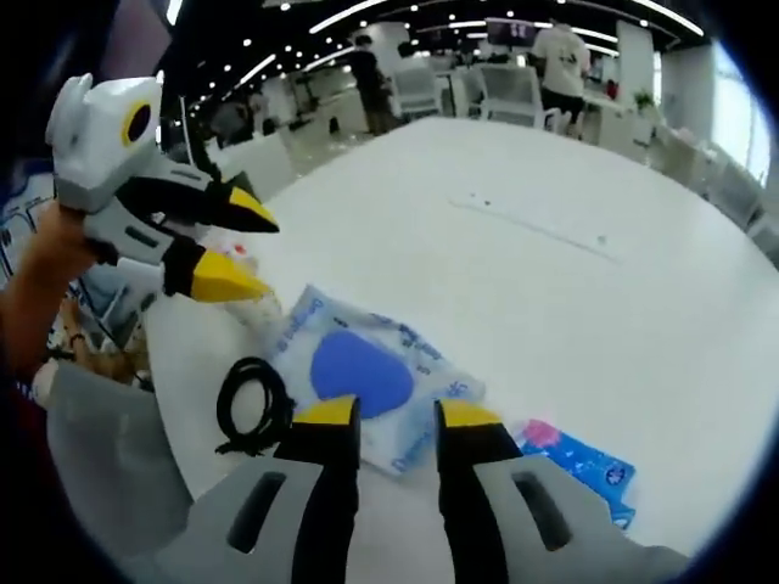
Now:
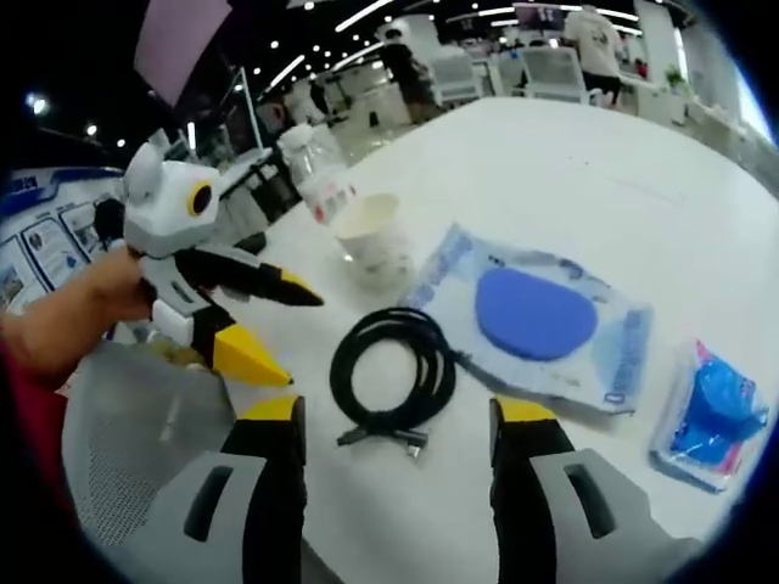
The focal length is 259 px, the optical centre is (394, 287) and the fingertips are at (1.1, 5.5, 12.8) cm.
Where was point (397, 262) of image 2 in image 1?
[261, 317]
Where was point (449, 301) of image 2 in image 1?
[295, 356]
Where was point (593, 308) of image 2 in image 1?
[411, 378]
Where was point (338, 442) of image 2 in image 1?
[216, 451]
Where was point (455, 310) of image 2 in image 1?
[298, 365]
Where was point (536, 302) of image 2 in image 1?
[359, 366]
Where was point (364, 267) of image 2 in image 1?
[239, 319]
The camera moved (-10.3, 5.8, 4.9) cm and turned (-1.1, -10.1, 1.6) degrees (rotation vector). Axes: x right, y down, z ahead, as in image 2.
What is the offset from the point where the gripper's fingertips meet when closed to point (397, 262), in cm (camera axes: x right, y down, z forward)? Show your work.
Match in image 1: (261, 317)
Lens distortion: too large to triangulate
Depth: about 24.2 cm
Right of the camera = (x - centre x) * depth / focal length = (397 - 394) * 24.2 / 259 = 0.3 cm
Down from the camera = (y - centre y) * depth / focal length = (262 - 287) * 24.2 / 259 = -2.3 cm
Offset = (right, down, depth) - fingertips = (0.3, -2.3, 24.2) - (1.1, 5.5, 12.8) = (-0.8, -7.8, 11.4) cm
Between the fingers? no
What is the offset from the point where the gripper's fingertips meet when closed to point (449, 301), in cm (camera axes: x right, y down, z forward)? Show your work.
Match in image 1: (295, 356)
Lens distortion: too large to triangulate
Depth: about 22.2 cm
Right of the camera = (x - centre x) * depth / focal length = (449 - 394) * 22.2 / 259 = 4.7 cm
Down from the camera = (y - centre y) * depth / focal length = (301 - 287) * 22.2 / 259 = 1.2 cm
Offset = (right, down, depth) - fingertips = (4.7, 1.2, 22.2) - (1.1, 5.5, 12.8) = (3.6, -4.3, 9.4) cm
Between the fingers? no
